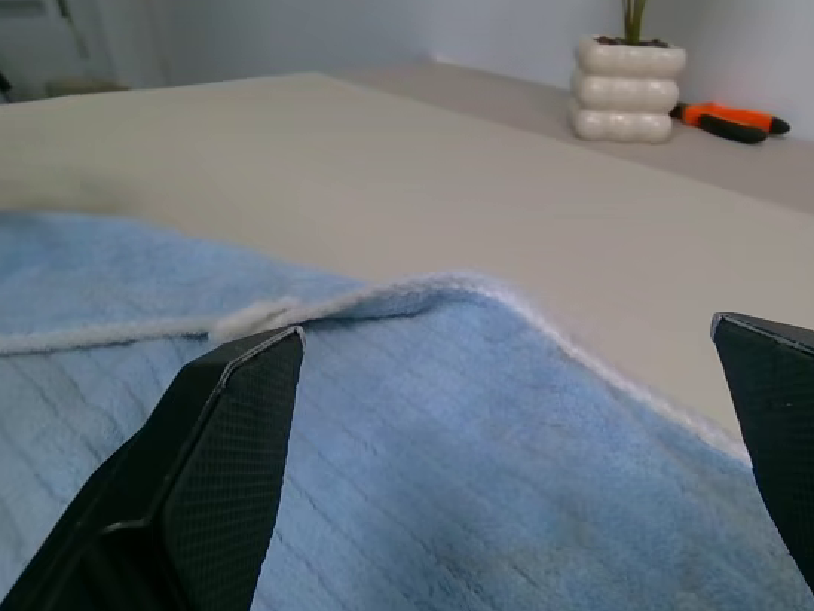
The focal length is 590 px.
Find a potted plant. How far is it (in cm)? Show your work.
Location: (624, 78)
Endpoints: (582, 43), (679, 48)
Apparent size = √((679 - 582)² + (48 - 43)²) = 97 px
Actual size ≈ 8.5 cm
Distance = focal length · actual size / apparent size = 590 · 8.5 / 97 = 51.7 cm
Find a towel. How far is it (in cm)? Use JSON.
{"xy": [498, 501], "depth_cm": 16.4}
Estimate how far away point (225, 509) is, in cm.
6.8
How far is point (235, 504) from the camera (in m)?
0.071
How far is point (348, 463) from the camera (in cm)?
17.3
